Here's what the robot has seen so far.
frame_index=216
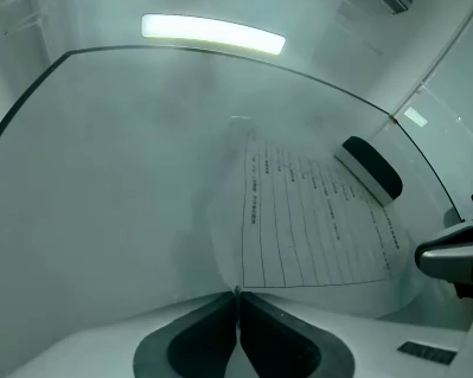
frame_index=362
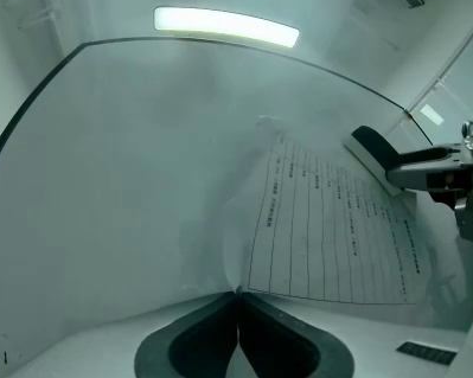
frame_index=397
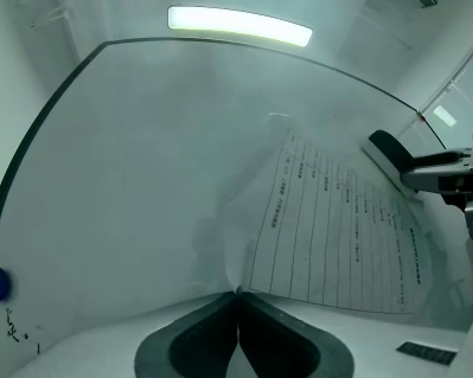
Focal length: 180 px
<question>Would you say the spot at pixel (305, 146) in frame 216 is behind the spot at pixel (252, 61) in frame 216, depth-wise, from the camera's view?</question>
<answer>No.</answer>
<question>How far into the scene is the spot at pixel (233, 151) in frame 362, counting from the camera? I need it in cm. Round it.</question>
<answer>18</answer>
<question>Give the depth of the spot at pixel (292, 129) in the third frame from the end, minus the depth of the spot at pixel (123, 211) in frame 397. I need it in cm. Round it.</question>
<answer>12</answer>
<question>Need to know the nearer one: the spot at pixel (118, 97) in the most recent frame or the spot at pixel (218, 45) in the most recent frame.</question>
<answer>spot at pixel (118, 97) in the most recent frame</answer>
